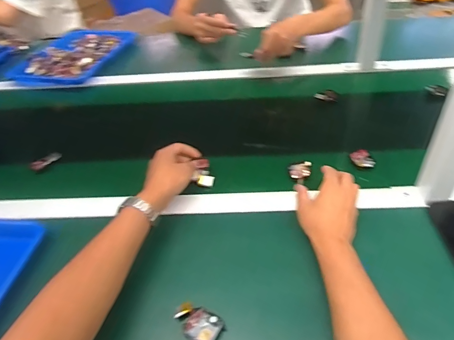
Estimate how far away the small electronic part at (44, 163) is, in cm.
67.5
